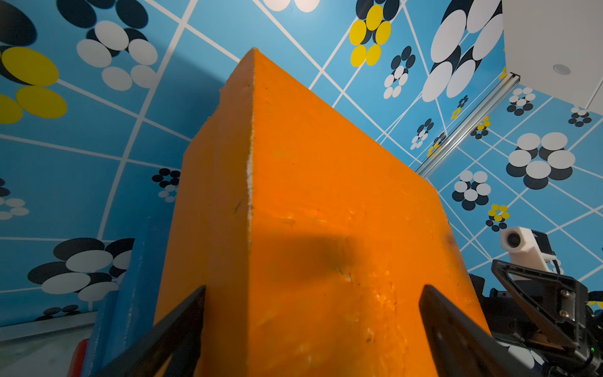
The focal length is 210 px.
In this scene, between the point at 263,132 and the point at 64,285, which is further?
the point at 64,285

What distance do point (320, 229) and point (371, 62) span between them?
35.9cm

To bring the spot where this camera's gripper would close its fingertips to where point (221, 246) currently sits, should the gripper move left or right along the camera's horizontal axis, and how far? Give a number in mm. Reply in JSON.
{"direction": "left", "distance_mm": 43}

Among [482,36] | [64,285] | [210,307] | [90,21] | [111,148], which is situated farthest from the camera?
[482,36]

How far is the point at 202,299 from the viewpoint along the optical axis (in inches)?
3.69

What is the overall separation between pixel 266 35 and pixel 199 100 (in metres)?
0.121

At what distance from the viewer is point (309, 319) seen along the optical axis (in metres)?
0.095

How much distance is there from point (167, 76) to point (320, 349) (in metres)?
0.300

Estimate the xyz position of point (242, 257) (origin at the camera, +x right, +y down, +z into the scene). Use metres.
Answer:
(-0.029, 0.031, 0.088)

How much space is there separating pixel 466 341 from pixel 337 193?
0.088 meters

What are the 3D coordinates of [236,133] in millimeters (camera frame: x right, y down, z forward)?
(-42, -23, 119)

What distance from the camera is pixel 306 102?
5.92 inches

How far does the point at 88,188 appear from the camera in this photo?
286 millimetres

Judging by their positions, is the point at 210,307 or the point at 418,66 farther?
the point at 418,66

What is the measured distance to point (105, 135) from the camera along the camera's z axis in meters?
0.258

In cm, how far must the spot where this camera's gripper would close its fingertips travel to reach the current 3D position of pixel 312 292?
0.5

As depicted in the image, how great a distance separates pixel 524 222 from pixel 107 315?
0.847 metres

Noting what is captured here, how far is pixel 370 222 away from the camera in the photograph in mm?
154

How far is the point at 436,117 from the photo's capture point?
0.589 metres

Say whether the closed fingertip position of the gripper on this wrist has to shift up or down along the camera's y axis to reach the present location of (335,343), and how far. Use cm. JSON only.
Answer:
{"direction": "down", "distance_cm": 2.3}

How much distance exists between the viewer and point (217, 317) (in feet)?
0.286

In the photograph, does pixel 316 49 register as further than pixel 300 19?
Yes

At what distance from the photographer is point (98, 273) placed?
0.377m

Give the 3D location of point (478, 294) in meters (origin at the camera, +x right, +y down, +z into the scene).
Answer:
(0.244, 0.161, 0.310)

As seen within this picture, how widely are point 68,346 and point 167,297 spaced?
0.457m

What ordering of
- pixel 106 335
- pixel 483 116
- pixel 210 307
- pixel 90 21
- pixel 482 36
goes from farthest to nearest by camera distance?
pixel 483 116, pixel 482 36, pixel 106 335, pixel 90 21, pixel 210 307

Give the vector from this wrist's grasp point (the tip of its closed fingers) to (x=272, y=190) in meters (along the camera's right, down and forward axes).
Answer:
(-0.019, -0.045, 0.009)
